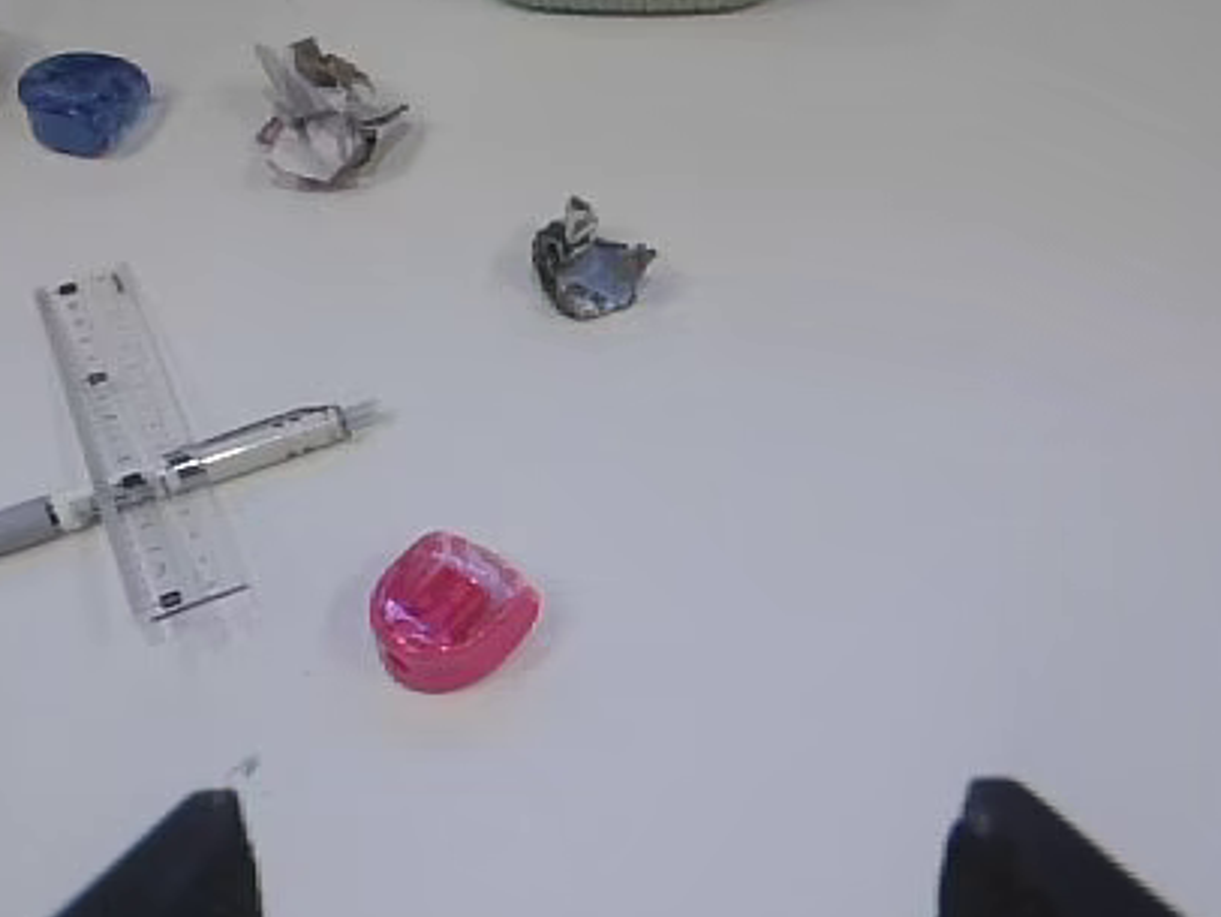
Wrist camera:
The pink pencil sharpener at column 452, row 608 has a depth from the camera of fifteen inches.
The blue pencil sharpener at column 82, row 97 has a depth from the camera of twenty inches.
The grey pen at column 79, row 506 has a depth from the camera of sixteen inches.
